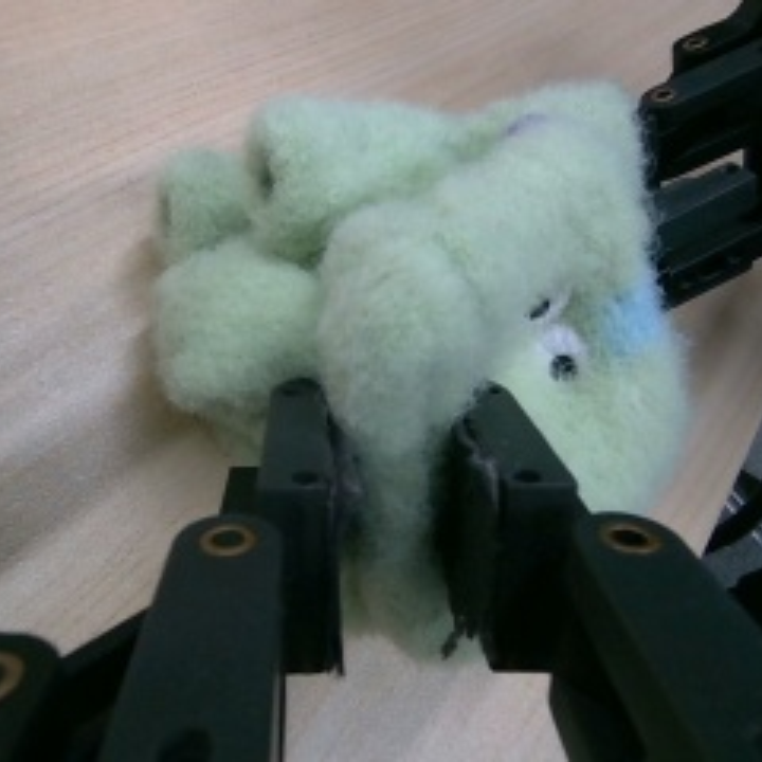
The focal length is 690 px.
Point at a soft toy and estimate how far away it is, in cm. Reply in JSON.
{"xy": [407, 255], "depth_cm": 8.0}
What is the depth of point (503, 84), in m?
0.208
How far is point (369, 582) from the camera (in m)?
0.089
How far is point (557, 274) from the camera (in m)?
0.089
